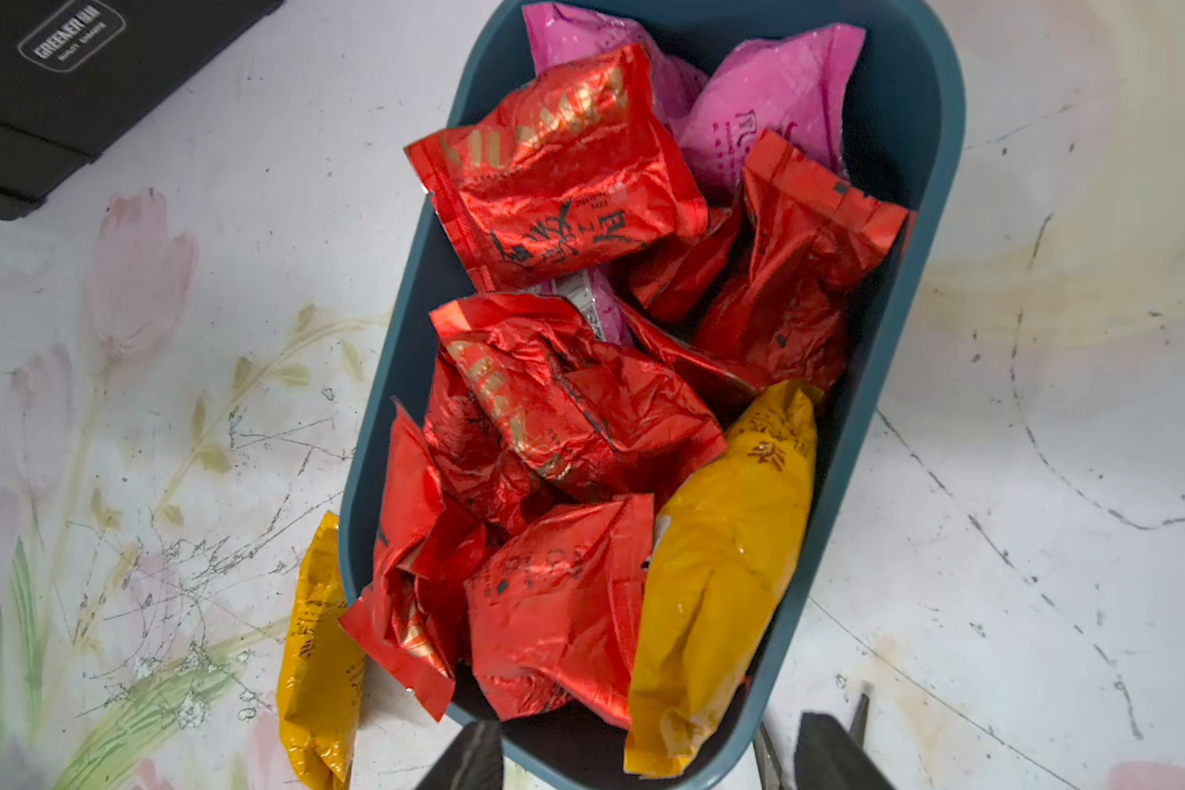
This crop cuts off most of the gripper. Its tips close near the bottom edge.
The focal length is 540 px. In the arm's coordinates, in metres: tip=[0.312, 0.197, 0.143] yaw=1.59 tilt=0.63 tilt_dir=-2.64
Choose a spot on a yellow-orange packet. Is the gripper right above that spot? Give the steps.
Yellow-orange packet: pixel (724, 568)
Going straight down, the gripper lands at: (680, 703)
Offset right in the image ≈ 0.007 m
Offset up in the image ≈ 0.026 m
Image right, in the arm's axes = (cos(yaw), sin(yaw)) = (cos(1.59), sin(1.59)) = (-0.019, 1.000)
Image up, in the arm's axes = (-sin(yaw), cos(yaw)) = (-1.000, -0.019)
Move = offset right × image right + offset up × image up = 0.007 × (-0.019, 1.000) + 0.026 × (-1.000, -0.019) = (-0.026, 0.007) m
New position = tip + move = (0.312, 0.197) + (-0.026, 0.007) = (0.286, 0.204) m
Length of the move = √((-0.026)² + 0.007²) = 0.027 m
Lined up (within 0.02 m)? 0.027 ≥ 0.02, so no
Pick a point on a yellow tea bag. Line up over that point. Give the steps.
Yellow tea bag: pixel (316, 653)
Going straight down, the gripper lands at: (680, 703)
Offset right in the image ≈ -0.178 m
Offset up in the image ≈ -0.024 m (measured in the arm's xy plane; from this camera angle, the point appears above the landing spot)
Image right, in the arm's axes = (cos(yaw), sin(yaw)) = (cos(1.59), sin(1.59)) = (-0.019, 1.000)
Image up, in the arm's axes = (-sin(yaw), cos(yaw)) = (-1.000, -0.019)
Move = offset right × image right + offset up × image up = -0.178 × (-0.019, 1.000) + (-0.024) × (-1.000, -0.019) = (0.027, -0.178) m
New position = tip + move = (0.312, 0.197) + (0.027, -0.178) = (0.339, 0.019) m
Length of the move = √(0.027² + (-0.178)²) = 0.180 m
Lined up before moving (within 0.02 m)? 0.180 ≥ 0.02, so no
